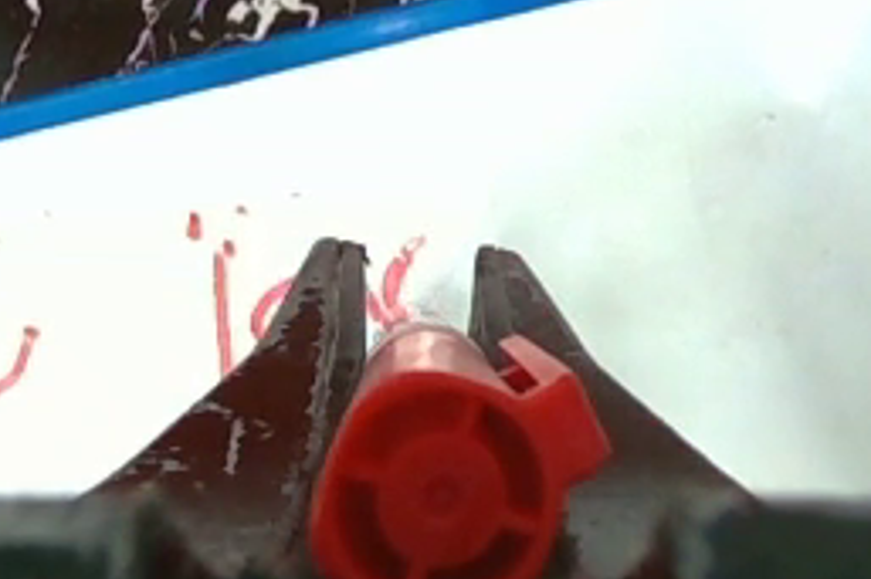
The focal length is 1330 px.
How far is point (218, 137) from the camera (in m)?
0.226
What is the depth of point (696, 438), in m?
0.225
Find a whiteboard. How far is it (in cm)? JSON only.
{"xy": [723, 133], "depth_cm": 21.2}
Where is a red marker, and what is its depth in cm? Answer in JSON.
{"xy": [459, 455], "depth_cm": 7.6}
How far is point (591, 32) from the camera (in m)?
0.210
